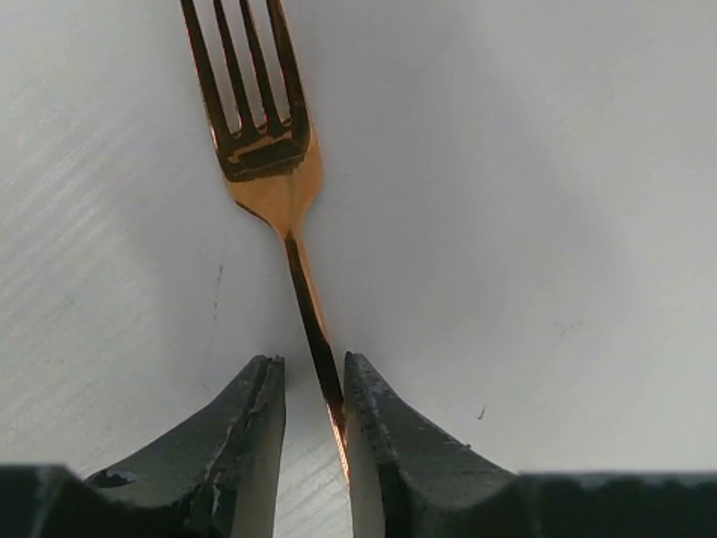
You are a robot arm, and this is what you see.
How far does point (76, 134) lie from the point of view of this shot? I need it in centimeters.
approximately 13.2 cm
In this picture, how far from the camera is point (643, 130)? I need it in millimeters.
approximately 155 mm
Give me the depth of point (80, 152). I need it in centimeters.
approximately 13.2 cm
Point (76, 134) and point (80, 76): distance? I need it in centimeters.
approximately 1.3 cm
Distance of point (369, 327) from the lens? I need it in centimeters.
approximately 15.1 cm
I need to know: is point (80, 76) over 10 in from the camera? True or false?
false
